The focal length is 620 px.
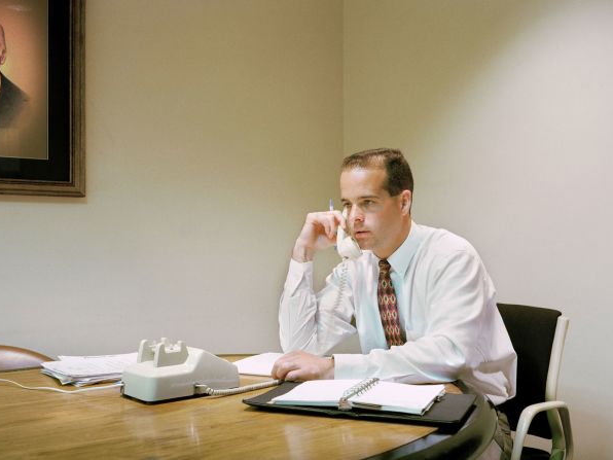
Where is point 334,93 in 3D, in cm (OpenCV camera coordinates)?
(16, -76, 347)

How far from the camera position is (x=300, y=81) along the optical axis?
329 centimetres

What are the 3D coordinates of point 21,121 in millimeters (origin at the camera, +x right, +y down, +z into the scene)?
(-1074, -406, 2335)

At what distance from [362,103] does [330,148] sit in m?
0.30

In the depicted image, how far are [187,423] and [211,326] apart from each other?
70.5 inches

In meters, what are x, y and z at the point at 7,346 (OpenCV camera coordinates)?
(-1.00, 0.39, 2.08)

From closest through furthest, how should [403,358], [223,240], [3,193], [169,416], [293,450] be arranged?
[293,450]
[169,416]
[403,358]
[3,193]
[223,240]

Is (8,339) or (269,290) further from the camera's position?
(269,290)

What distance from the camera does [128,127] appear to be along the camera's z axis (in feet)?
8.60

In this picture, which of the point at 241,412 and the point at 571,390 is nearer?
the point at 241,412

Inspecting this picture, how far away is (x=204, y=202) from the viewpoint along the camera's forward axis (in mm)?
2871

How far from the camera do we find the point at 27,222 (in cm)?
234

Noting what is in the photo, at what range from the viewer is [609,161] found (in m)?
2.34

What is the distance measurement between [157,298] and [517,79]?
5.92 ft

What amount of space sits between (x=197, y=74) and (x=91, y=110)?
553 millimetres

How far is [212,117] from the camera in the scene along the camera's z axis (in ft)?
9.54

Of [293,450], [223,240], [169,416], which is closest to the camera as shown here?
[293,450]

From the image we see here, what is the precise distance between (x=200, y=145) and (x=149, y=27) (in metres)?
0.55

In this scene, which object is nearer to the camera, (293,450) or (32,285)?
(293,450)

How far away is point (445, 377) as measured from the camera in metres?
1.52

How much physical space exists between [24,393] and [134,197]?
1342 mm

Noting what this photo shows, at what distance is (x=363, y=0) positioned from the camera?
339 cm

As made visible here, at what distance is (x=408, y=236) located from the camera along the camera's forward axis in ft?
6.45
